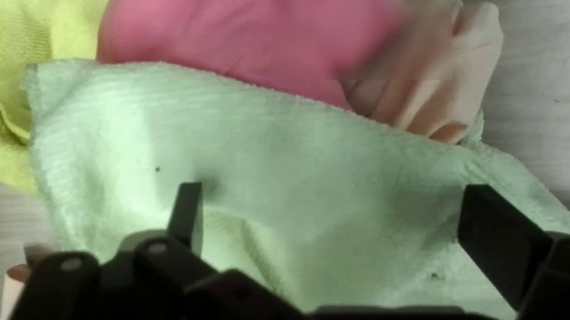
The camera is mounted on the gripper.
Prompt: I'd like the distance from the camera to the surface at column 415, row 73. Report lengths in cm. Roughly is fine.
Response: Around 18 centimeters.

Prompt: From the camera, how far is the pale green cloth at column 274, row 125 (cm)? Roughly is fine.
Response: Around 16 centimeters.

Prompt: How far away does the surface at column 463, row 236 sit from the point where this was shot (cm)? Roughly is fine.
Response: Around 16 centimeters.

